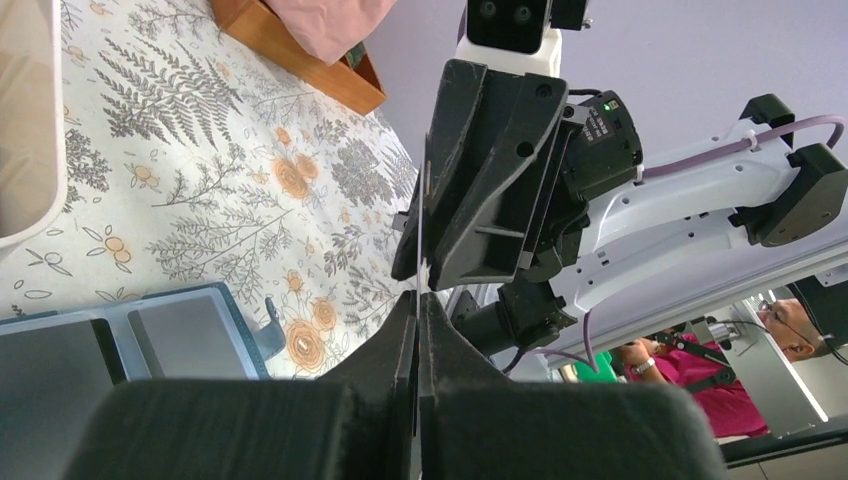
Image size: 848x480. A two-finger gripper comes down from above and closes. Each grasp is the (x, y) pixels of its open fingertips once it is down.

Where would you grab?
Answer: [[245, 327], [287, 328]]

